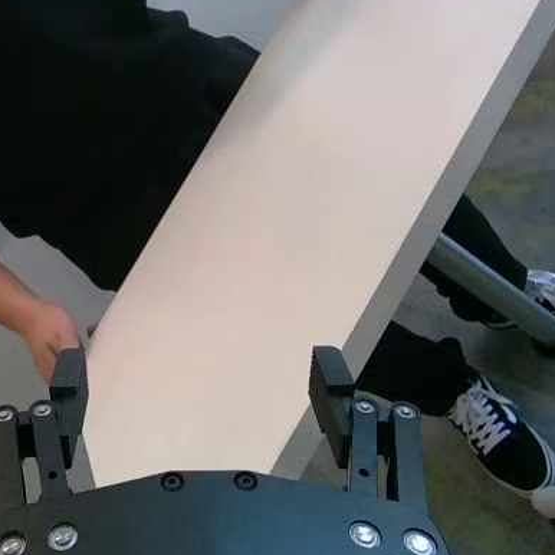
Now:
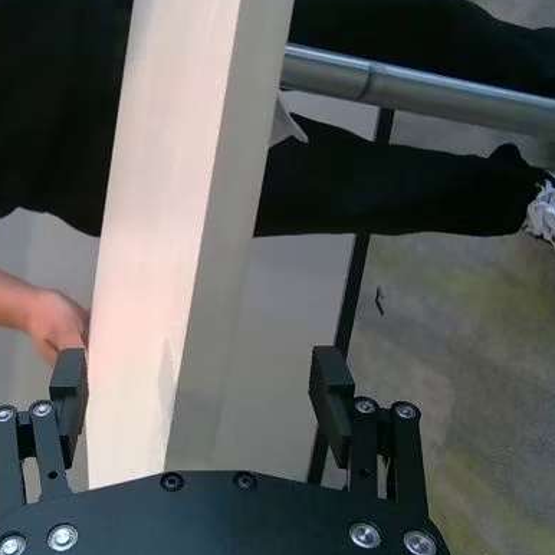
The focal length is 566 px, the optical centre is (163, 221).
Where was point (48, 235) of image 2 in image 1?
[16, 261]
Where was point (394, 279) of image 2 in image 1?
hidden
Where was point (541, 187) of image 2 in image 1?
[472, 384]
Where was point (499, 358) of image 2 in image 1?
hidden
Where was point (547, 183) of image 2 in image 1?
[477, 382]
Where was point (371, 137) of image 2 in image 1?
hidden
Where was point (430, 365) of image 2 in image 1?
hidden
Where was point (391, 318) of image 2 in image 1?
hidden
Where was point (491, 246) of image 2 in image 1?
hidden
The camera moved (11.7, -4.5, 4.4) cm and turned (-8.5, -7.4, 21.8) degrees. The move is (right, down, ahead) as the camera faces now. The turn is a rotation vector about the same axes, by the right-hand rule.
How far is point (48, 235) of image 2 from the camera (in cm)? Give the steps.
Same point in image 1: (16, 261)
Lens distortion: small
Corrected for the turn = (16, 261) rotated by (8.5, 7.4, -21.8) degrees = (100, 216)
Shift in x = 100 - 48 = 52 px
Pixels from centre = 100 - 163 = -63 px
Depth = (focal length * move right - pixels from centre * move ahead) / shift = (566 * 11.7 - (-63) * 4.4) / 52 = (6622.2 - (-277.2)) / 52 = 6899.4 / 52 = 132.7 cm
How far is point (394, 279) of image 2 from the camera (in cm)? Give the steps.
Same point in image 1: hidden, so can't triangulate
Estimated depth ≈ 136.7 cm
